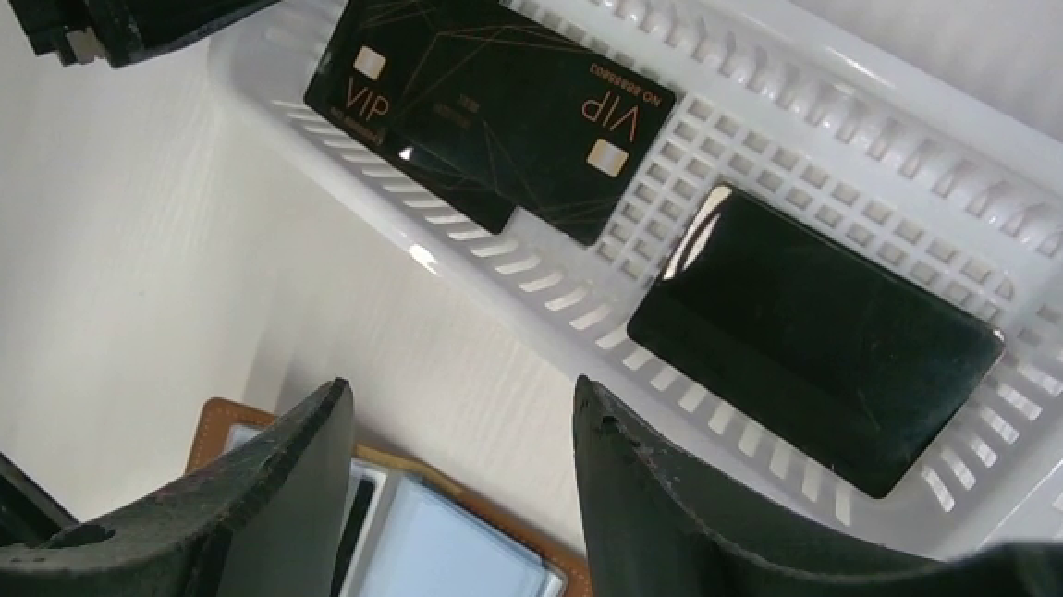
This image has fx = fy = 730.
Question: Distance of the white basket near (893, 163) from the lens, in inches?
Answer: 7.7 in

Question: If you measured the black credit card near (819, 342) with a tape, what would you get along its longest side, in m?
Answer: 0.086 m

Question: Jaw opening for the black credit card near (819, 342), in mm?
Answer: 54 mm

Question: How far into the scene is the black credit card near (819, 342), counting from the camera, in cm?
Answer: 20.2 cm

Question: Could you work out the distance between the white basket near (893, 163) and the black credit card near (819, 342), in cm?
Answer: 5.3 cm

